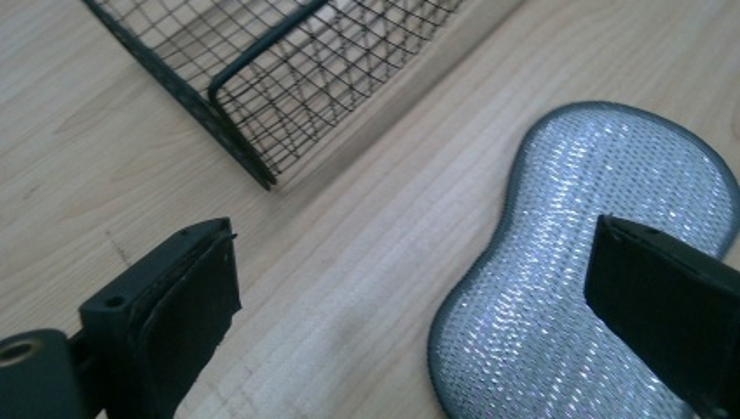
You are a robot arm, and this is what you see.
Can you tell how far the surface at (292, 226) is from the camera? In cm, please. ~19cm
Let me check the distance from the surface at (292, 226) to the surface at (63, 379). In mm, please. ~140mm
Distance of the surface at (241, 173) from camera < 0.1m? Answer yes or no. No
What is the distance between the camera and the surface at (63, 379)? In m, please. ~0.05m
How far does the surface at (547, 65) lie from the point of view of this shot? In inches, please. ~8in
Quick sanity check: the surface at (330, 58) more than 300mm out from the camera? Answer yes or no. No
